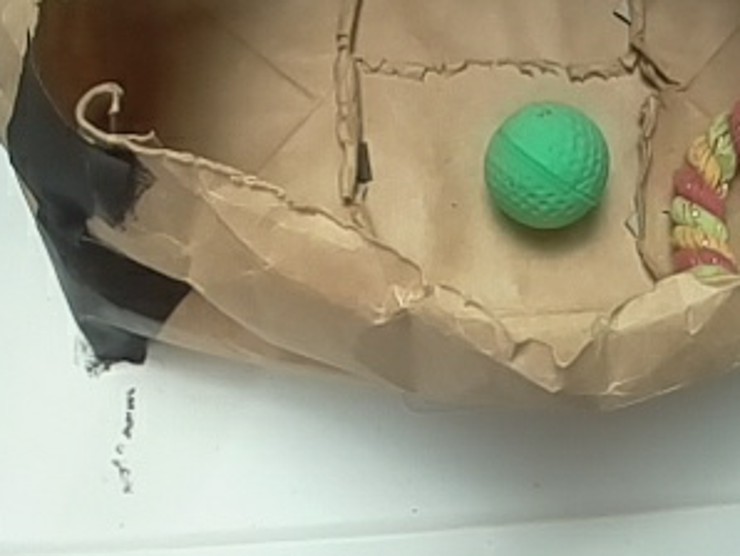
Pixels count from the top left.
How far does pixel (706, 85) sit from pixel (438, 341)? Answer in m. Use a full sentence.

The direct distance between pixel (438, 341) and pixel (706, 85) works out to 0.19 m.

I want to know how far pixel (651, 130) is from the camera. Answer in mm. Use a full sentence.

Pixel (651, 130) has a depth from the camera of 301 mm.

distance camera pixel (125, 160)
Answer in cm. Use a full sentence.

Pixel (125, 160) has a depth from the camera of 17 cm.

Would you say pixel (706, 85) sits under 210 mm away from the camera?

No.

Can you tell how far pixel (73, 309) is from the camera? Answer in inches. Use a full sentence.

Seen from the camera, pixel (73, 309) lies at a depth of 11 in.

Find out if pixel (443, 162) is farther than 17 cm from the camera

Yes.

